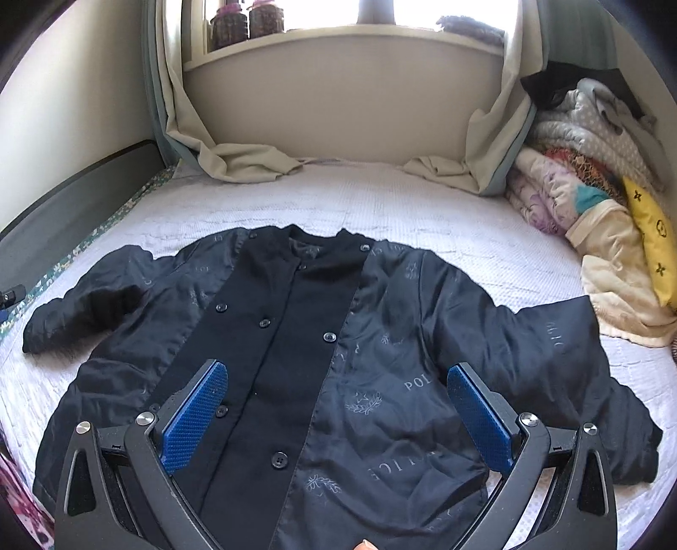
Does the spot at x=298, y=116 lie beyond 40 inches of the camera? no
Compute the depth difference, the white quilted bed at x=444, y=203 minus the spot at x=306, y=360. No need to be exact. approximately 13 inches
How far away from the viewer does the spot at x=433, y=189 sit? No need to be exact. approximately 26 inches
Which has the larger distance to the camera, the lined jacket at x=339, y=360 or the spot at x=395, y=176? the spot at x=395, y=176
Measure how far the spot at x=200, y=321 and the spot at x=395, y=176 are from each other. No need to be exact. approximately 28 inches
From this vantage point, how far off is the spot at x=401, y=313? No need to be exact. approximately 12 inches
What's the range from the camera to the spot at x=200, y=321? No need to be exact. approximately 12 inches
